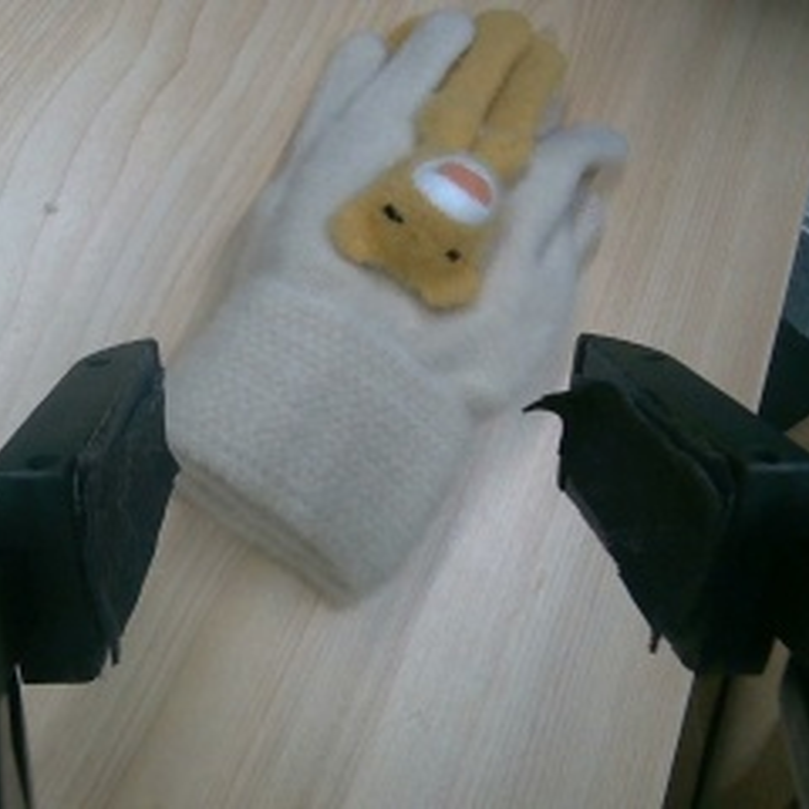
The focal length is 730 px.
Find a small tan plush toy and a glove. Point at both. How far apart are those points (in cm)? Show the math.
Small tan plush toy: at (412, 227), depth ≈ 17.7 cm
Glove: at (338, 382), depth ≈ 17.3 cm
Gap across the image ≈ 4.2 cm
Depth gap = 17.7 - 17.3 = 0.4 cm
Straight-line distance = sqrt(gap across the image^2 + depth gap^2) = sqrt(4.2^2 + 0.4^2) = 4.2 cm
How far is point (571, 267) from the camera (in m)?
0.214
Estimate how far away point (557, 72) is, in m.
0.244
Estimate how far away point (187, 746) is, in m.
0.182
